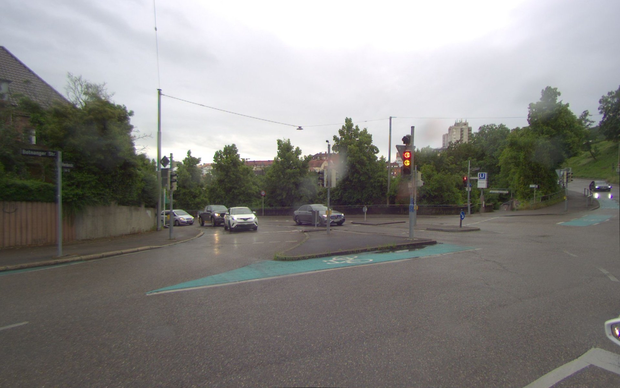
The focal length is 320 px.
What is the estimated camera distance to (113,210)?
15.6 meters

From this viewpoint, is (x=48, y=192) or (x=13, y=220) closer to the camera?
(x=13, y=220)

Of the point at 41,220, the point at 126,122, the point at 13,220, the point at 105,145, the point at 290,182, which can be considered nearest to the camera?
the point at 13,220

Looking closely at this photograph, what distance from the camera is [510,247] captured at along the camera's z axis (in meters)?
9.53

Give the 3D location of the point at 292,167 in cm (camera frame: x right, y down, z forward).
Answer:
(-239, -340, 3888)

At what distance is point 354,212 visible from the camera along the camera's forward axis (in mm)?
32004

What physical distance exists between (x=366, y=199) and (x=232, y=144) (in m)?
21.8

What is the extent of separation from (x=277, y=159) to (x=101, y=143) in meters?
26.5

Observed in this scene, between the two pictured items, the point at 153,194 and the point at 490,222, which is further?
the point at 153,194

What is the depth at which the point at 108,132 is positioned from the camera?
13455mm

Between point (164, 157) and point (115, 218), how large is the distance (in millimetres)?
3881

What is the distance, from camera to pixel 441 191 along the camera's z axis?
29.5 m

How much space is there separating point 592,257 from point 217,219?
2414 centimetres

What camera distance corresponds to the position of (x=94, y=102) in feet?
41.3

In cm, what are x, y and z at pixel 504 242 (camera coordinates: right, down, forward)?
(640, 150, 1060)

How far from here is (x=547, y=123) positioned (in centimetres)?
3277

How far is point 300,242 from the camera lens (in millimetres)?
10922

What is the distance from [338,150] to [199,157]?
26389 mm

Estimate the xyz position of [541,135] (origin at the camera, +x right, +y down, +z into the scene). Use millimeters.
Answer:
(23236, -5898, 32219)

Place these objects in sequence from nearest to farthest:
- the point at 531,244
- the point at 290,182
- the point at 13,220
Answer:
the point at 531,244, the point at 13,220, the point at 290,182

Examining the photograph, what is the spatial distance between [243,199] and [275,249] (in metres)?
37.0

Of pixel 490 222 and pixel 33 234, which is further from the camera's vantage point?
pixel 490 222

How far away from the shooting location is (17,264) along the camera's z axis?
7.86m
